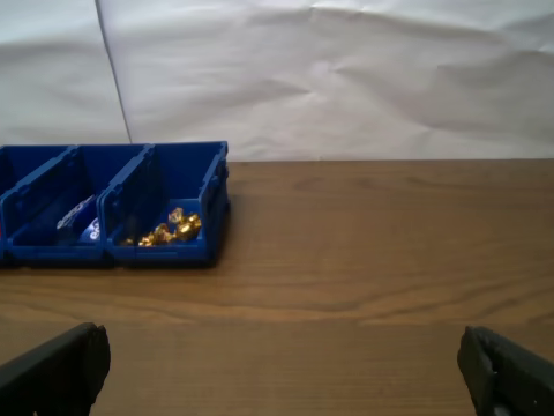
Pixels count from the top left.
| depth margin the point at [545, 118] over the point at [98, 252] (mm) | 177 |
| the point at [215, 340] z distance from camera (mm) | 312 |
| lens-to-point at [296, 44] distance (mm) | 519 |
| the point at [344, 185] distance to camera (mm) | 534 |
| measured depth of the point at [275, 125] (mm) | 579 |
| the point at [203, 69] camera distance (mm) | 544 |
